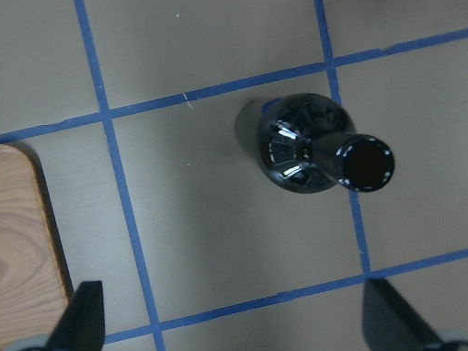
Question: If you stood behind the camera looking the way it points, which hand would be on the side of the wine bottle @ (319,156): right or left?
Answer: right

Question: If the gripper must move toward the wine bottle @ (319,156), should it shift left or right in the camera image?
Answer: right

